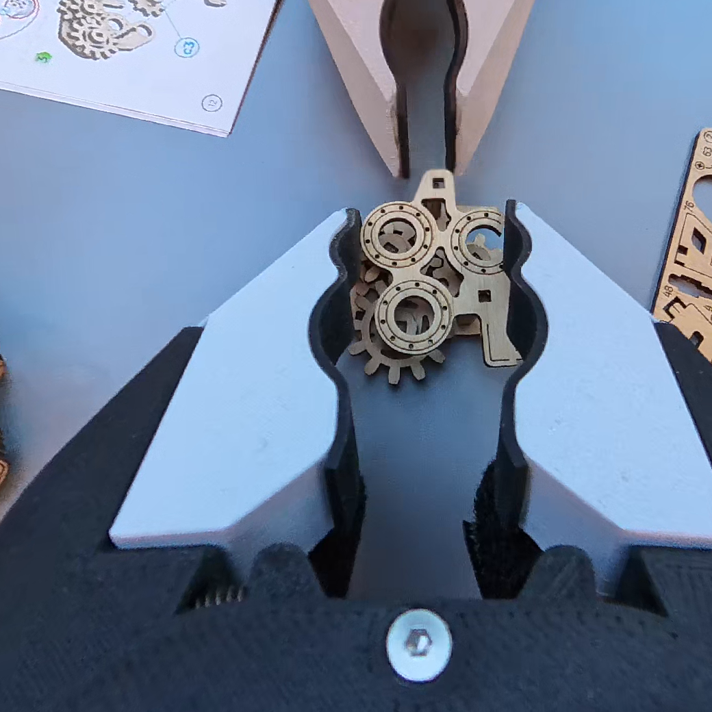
What's the distance from my viewpoint to point x=270, y=146 in inches? A rough figure will do. 7 inches
Find the distance between point x=440, y=365 and the camera. Use inches. A rough figure will do. 6 inches
Quick check: how far is point x=270, y=146 from point x=80, y=369 in inches? A rough figure will do. 3 inches
How far into the scene is point x=376, y=356, counting from the camera in inches? A rough figure will do. 6 inches
quick check: point x=555, y=299 or point x=80, y=369 closer to cam? point x=555, y=299
Distance of point x=259, y=203 from the lens in inches? A rough figure will do. 7 inches
How far from the camera would you say point x=281, y=247 is in inches? A rough figure will do. 7 inches
How far are point x=281, y=247 and point x=440, y=365 from each other in inches? A rough figure will do. 2 inches
